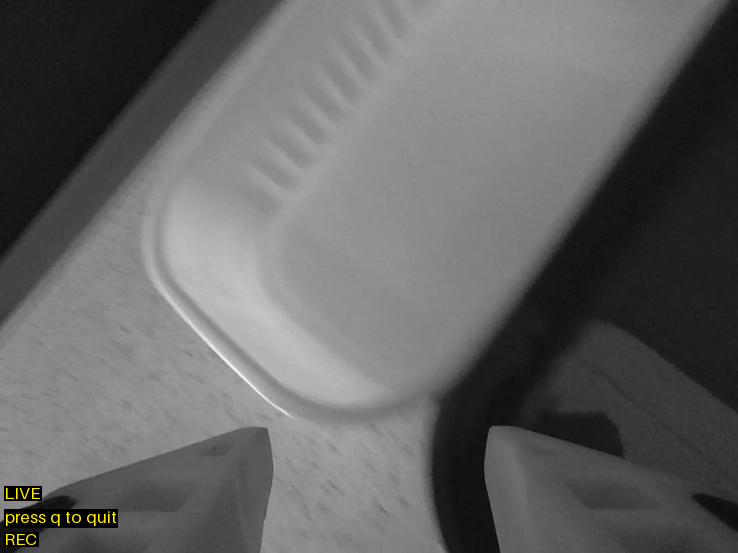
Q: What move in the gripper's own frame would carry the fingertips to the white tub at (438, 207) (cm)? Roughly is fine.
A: 3 cm right, 1 cm up and 14 cm forward
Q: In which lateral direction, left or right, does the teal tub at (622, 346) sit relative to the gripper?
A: right
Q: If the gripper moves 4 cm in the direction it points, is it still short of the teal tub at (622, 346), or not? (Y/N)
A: Y
